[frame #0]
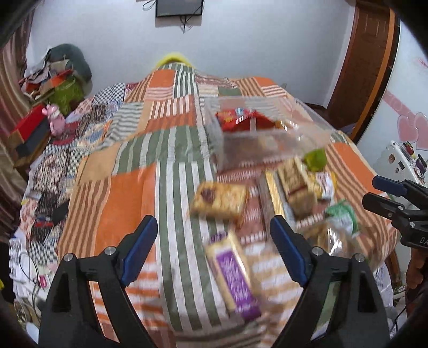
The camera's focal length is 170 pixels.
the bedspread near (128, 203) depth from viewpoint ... 26.0 centimeters
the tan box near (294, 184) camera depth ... 20.4 centimeters
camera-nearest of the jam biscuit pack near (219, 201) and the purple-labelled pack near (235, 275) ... The purple-labelled pack
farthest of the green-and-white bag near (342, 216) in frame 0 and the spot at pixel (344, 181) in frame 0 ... The spot at pixel (344, 181) in frame 0
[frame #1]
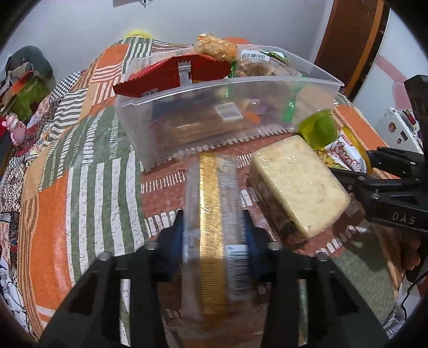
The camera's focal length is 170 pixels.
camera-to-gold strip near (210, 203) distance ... 9.8 centimeters
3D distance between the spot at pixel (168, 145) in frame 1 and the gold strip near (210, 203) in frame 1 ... 7.9 centimeters
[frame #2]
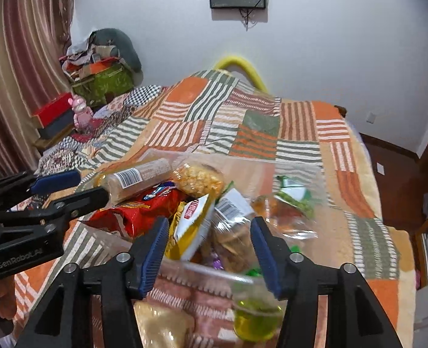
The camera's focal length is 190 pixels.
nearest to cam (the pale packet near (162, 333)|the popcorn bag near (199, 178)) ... The pale packet
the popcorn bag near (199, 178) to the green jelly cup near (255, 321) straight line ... 15.6 centimeters
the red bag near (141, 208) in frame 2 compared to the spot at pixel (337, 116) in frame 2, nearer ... The red bag near (141, 208) in frame 2
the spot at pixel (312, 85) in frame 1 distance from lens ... 13.8 centimeters
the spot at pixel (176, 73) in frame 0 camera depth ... 70.5 centimeters
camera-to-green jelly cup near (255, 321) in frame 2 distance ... 12.5 centimeters
